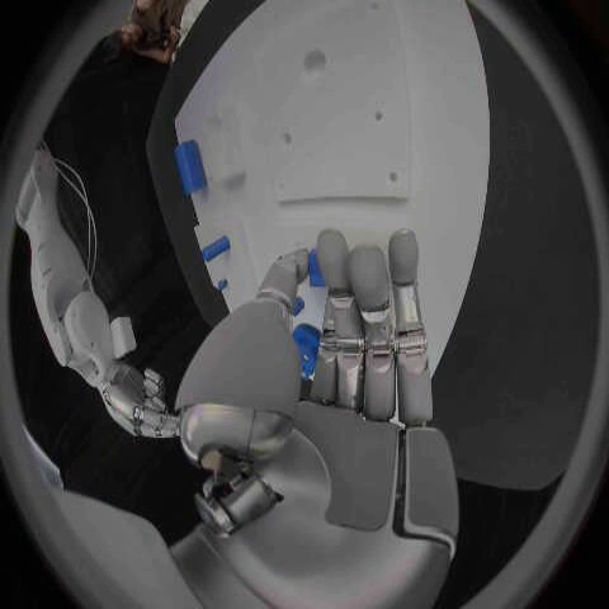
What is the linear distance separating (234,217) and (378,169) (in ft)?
0.545

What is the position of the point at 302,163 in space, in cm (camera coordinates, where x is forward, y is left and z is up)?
(11.4, 0.4, 8.6)

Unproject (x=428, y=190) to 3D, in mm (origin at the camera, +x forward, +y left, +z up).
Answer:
(84, -76, 57)

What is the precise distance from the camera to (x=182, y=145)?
0.151 metres

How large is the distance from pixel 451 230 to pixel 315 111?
0.110 m

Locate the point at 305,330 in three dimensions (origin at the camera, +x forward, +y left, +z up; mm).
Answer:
(208, 3, -25)

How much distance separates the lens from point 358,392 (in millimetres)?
91

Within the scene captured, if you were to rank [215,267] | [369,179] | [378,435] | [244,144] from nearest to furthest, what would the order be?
1. [378,435]
2. [369,179]
3. [244,144]
4. [215,267]

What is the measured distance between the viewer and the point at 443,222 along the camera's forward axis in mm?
87

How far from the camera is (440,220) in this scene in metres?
0.087

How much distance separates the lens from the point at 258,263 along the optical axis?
20.8 cm

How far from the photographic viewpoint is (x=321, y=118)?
0.090m

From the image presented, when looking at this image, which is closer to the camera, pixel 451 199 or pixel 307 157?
pixel 451 199

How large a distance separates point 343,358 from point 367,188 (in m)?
0.087

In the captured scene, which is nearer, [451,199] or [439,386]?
[451,199]

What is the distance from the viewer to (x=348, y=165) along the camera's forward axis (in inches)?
3.87

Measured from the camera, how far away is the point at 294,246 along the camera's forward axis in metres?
0.162

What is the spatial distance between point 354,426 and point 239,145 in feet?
0.668

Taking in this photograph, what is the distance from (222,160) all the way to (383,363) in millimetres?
189

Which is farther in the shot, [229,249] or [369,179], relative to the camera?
[229,249]

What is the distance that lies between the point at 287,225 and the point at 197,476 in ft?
2.724

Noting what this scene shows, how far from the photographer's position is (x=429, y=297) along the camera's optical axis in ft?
0.377

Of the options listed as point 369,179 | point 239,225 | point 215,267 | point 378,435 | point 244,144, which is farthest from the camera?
point 215,267
